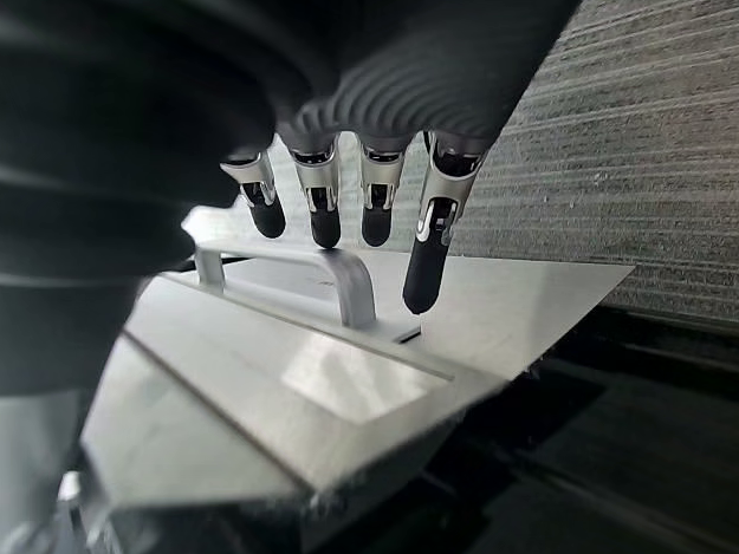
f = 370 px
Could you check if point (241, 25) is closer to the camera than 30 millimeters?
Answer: no
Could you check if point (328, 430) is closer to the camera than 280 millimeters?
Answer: yes
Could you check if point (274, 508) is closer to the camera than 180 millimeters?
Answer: yes
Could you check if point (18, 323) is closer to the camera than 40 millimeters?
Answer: no
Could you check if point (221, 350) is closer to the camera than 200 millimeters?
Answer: yes
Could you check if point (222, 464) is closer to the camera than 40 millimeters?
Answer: no
